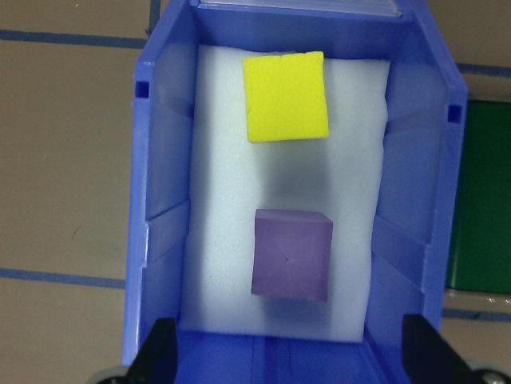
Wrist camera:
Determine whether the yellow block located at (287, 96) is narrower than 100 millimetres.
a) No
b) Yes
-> b
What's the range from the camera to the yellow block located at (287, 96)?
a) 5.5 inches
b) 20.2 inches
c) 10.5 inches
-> c
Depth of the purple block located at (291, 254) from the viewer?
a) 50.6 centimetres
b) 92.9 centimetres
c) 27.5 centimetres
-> c
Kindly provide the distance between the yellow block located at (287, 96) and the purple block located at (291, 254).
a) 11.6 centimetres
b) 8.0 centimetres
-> a
